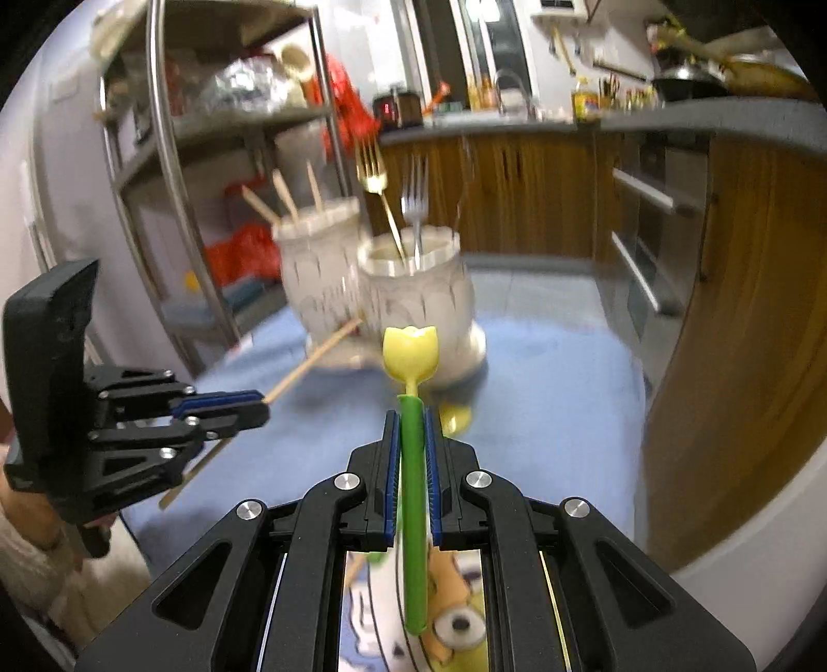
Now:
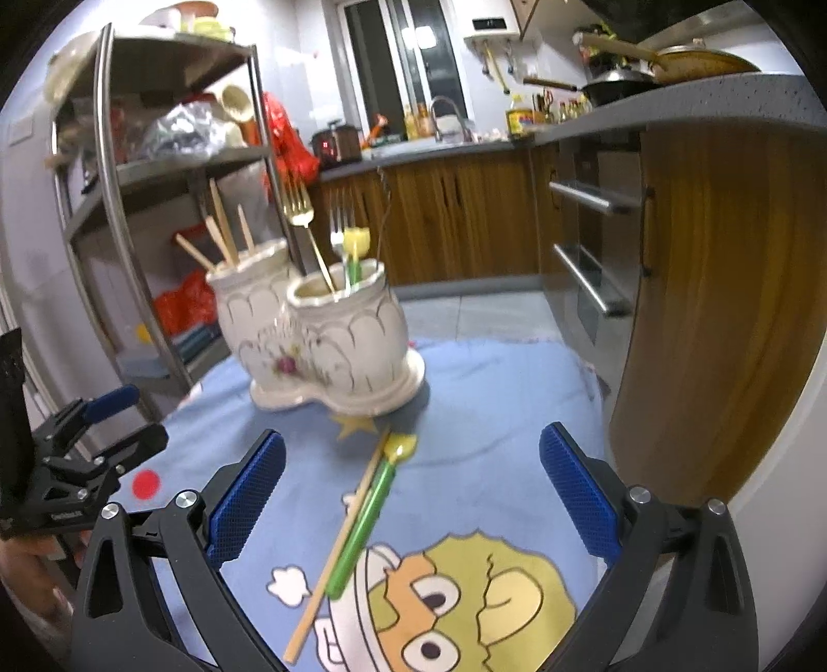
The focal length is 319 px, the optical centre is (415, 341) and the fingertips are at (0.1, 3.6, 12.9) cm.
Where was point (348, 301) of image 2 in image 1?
[423, 274]
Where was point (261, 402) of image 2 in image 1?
[316, 361]
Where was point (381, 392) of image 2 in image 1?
[445, 365]
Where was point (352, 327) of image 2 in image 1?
[425, 299]
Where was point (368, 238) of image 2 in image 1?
[427, 204]
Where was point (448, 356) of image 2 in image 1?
[508, 335]
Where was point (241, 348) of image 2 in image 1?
[303, 307]
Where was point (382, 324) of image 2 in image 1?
[454, 298]
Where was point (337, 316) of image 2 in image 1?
[410, 285]
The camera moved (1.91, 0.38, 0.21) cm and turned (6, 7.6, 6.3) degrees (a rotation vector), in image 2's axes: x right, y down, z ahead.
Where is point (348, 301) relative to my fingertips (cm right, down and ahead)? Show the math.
Match in image 1: (423, 274)
Lens distortion: too large to triangulate
Depth by eye ≈ 21.0 cm
Right of the camera = (x - centre x) * depth / focal length = (348 - 415) * 21.0 / 319 = -4.4 cm
Down from the camera = (y - centre y) * depth / focal length = (301 - 341) * 21.0 / 319 = -2.6 cm
Offset = (right, down, depth) - fingertips = (-4.4, -2.6, 21.0) - (0.1, 3.6, 12.9) = (-4.5, -6.2, 8.1) cm
Between the fingers? no
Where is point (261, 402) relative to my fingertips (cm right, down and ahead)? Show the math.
Match in image 1: (316, 361)
Lens distortion: too large to triangulate
Depth by eye ≈ 27.7 cm
Right of the camera ≈ -14.7 cm
Down from the camera ≈ 5.9 cm
Offset = (right, down, depth) - fingertips = (-14.7, 5.9, 27.7) - (0.1, 3.6, 12.9) = (-14.8, 2.3, 14.8) cm
Between the fingers? no
